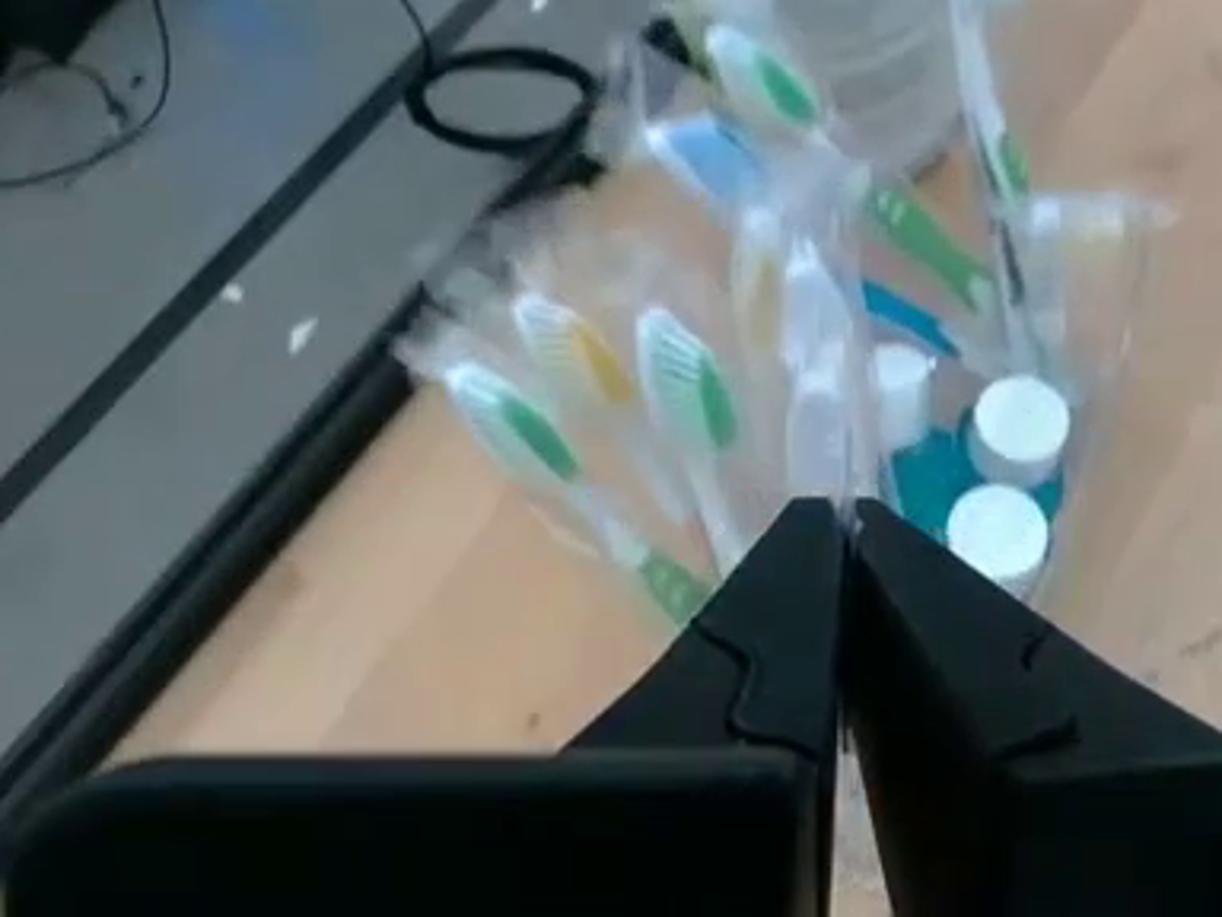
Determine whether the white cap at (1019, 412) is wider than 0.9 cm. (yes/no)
yes
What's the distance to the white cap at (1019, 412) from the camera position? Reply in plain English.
25 cm or so.
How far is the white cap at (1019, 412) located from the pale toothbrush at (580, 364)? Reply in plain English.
It's about 11 cm.
